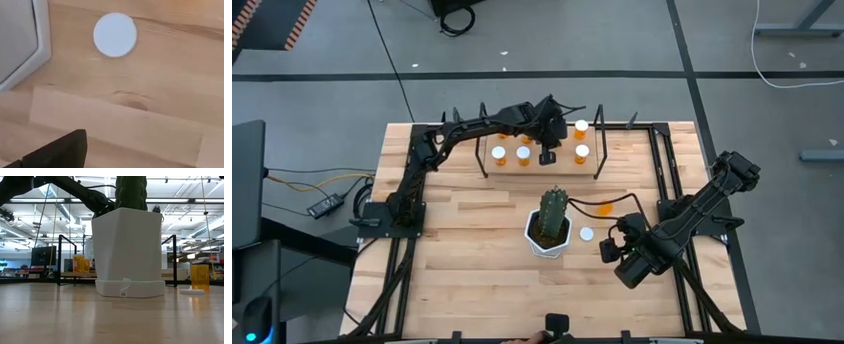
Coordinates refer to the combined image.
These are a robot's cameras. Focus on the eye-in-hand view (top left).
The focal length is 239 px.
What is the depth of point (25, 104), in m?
0.268
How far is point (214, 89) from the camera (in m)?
0.238
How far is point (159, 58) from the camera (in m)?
0.244
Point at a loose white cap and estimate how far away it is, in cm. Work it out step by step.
Pixel: (115, 35)
Edges: (115, 12), (115, 57)
Size in pixels = 57 − 12 = 45 px
Physical size ≈ 4.6 cm
Distance from the camera = focal length × physical size / size in pixels = 239 × 4.6 / 45 = 24.4 cm
